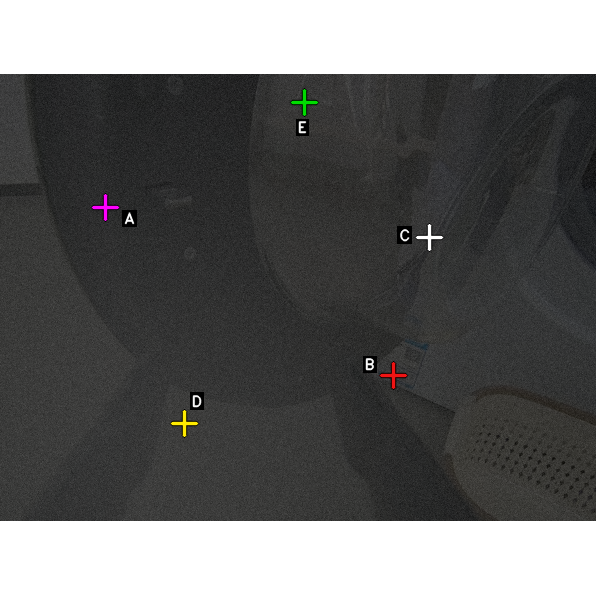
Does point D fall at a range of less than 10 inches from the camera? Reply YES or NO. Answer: NO.
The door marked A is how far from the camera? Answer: 5.8 inches.
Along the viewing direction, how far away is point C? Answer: 8.6 inches.
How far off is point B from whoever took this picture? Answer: 27.1 inches.
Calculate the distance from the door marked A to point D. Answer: 20.5 inches.
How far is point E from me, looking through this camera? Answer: 7.2 inches.
